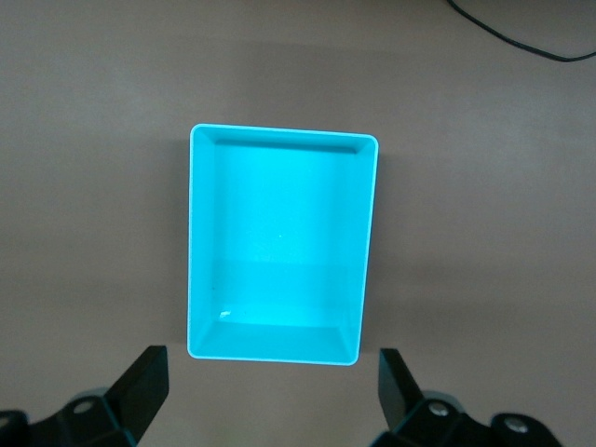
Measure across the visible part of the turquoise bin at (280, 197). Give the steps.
Actual span: about 23.5 cm
Opposite edges: (189, 240), (368, 249)
Span in the image = sqrt((368 - 189)^2 + (249 - 240)^2) = 179 px
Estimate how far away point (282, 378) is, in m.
0.59
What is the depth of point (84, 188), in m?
0.55
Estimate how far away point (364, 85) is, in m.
0.53
